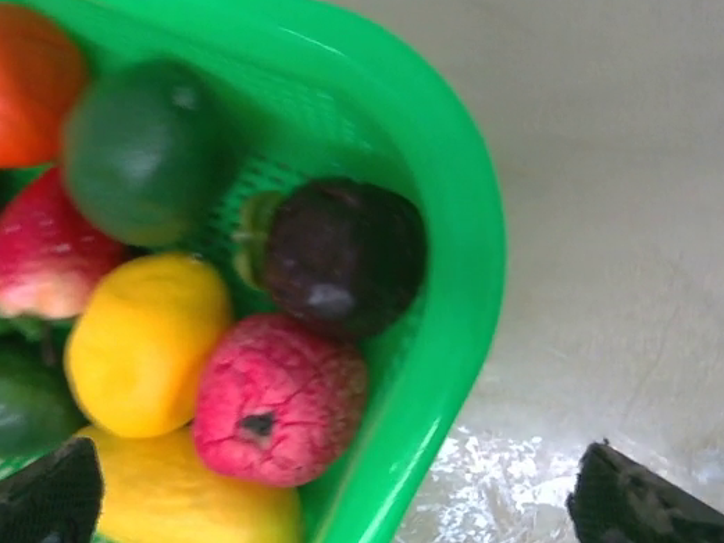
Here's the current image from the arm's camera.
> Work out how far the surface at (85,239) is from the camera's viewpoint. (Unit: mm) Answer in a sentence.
The depth is 227 mm.
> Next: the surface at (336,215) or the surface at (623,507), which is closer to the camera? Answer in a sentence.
The surface at (623,507) sits closer.
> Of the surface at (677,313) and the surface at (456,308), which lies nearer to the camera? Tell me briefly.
The surface at (456,308), I think.
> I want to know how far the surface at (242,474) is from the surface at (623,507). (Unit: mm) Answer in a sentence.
It comes to 142 mm.
